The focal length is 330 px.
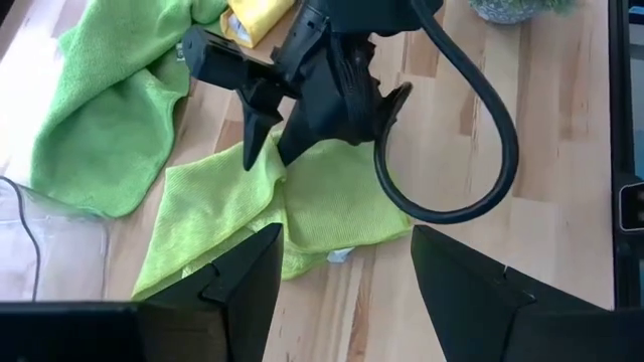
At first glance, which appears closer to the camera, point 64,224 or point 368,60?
point 368,60

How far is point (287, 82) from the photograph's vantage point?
0.23m

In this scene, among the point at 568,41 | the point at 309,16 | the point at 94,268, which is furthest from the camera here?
the point at 568,41

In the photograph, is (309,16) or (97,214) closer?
(309,16)

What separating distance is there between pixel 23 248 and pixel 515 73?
0.54m

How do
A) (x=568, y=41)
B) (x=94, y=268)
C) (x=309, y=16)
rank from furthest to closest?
(x=568, y=41)
(x=94, y=268)
(x=309, y=16)

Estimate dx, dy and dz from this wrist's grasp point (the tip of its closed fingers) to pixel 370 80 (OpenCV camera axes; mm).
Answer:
(21, -89, 112)

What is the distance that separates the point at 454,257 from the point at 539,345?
2.9cm

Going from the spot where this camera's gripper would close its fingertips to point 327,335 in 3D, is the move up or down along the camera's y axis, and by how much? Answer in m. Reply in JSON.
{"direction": "down", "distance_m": 0.117}

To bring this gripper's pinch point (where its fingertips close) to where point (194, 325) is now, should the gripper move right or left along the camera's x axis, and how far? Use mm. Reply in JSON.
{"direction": "left", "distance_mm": 30}

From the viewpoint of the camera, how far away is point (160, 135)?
0.34 m

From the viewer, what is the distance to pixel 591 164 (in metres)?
0.32

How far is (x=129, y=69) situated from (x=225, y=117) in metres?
0.10

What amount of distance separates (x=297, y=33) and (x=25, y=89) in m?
0.36

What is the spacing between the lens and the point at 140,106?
1.119 feet

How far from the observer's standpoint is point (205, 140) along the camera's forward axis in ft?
1.14

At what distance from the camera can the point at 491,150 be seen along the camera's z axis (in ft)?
1.09

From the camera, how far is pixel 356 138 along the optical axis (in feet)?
0.78

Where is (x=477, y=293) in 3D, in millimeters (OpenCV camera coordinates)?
(33, 24, 70)

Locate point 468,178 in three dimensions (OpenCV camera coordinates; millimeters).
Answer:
(144, -5, 324)

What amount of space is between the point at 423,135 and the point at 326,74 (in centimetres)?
16.1

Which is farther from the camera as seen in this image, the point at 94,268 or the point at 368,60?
the point at 94,268

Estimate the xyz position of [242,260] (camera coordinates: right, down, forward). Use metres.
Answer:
(-0.019, 0.018, 0.077)

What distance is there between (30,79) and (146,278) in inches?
11.01

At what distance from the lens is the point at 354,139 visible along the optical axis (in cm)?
23.8

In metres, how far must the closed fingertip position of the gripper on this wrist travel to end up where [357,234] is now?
0.21

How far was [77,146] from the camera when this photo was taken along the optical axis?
33.4 centimetres
